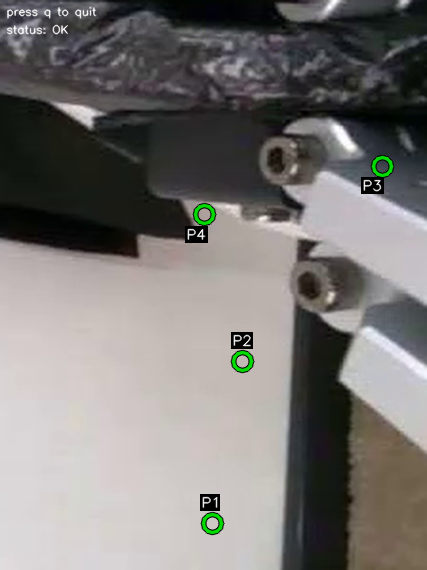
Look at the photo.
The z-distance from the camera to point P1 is 435 mm.
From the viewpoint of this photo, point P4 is 463 mm away.
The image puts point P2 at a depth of 470 mm.
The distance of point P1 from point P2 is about 104 mm.
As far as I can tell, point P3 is 86 mm from the camera.
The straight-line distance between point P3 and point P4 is 380 mm.
